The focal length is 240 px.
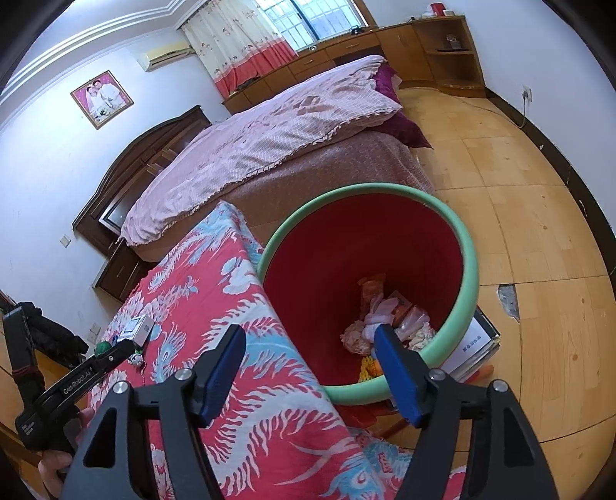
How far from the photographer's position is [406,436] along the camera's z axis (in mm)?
464

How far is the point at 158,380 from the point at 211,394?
22.5cm

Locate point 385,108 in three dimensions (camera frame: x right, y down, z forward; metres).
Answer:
(0.197, -0.411, 0.488)

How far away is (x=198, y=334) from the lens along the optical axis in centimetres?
22.8

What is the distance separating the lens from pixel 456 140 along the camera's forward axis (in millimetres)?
1051

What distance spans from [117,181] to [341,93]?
2.14 m

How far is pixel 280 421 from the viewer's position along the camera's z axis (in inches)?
5.28

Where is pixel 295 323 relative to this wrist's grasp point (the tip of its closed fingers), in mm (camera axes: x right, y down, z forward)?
(-21, 44, 204)

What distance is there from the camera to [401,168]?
1.843 ft

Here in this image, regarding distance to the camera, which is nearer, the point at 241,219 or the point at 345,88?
the point at 241,219

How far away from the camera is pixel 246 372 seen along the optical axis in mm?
171

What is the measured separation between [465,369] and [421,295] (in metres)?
0.15

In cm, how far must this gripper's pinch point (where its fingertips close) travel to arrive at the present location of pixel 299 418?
6.1

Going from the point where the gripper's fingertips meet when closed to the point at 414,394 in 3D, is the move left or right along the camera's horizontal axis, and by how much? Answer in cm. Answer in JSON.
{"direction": "right", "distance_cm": 3.6}

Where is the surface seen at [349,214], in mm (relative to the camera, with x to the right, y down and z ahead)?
(53, -69, 302)

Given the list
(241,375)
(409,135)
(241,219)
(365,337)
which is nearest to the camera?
(241,375)

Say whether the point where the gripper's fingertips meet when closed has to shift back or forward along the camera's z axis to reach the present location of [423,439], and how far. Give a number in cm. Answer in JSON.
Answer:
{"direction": "back", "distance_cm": 8.1}

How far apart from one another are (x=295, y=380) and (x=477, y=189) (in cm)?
107.9

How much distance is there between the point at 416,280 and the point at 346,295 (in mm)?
125

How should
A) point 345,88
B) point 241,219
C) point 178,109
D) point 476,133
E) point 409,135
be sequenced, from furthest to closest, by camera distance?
point 178,109, point 476,133, point 345,88, point 409,135, point 241,219

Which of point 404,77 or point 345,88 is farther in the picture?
point 404,77

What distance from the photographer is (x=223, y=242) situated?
0.32 meters

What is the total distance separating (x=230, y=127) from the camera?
1731 millimetres

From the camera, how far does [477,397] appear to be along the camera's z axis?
0.06 m

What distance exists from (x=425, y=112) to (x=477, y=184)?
1.03 metres

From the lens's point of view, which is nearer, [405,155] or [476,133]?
[405,155]

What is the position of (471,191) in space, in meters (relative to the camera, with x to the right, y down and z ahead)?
(0.707, -0.330, 0.810)
